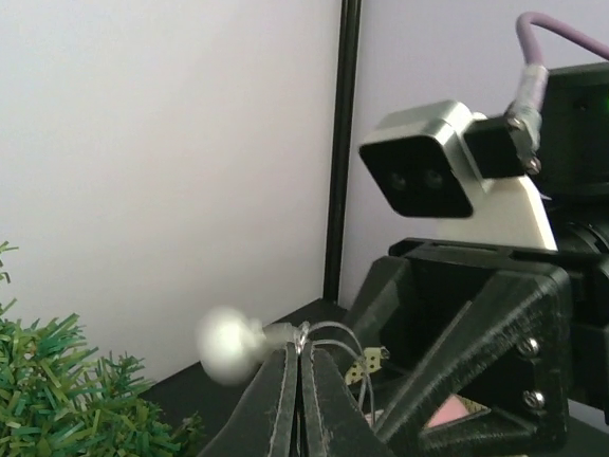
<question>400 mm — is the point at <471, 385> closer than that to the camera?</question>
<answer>yes</answer>
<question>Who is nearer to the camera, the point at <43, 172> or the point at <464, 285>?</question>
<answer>the point at <464, 285></answer>
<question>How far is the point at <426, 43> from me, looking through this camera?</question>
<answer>773 mm</answer>
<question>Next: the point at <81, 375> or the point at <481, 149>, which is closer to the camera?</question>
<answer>the point at <481, 149></answer>
